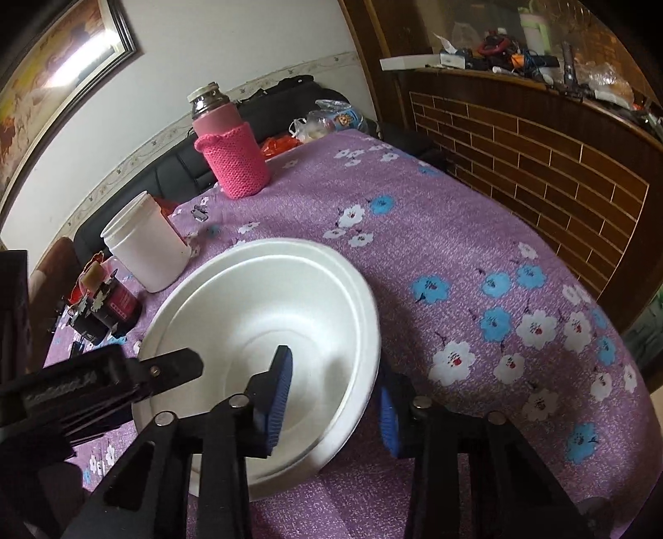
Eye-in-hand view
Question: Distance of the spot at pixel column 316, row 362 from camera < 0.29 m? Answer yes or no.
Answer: yes

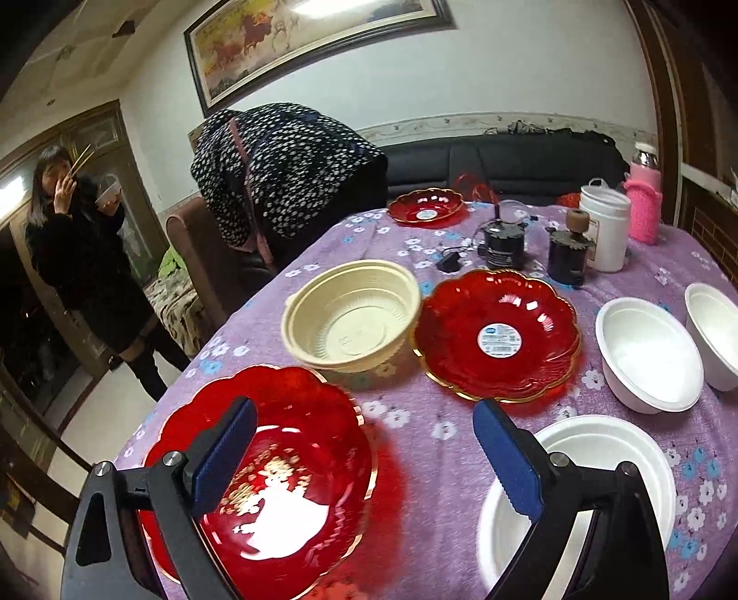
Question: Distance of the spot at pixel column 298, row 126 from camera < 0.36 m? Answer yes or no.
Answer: no

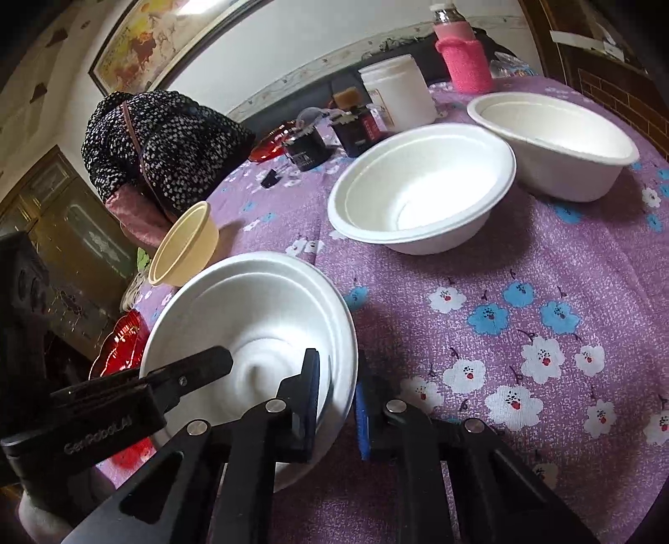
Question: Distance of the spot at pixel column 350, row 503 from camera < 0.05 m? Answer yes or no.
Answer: no

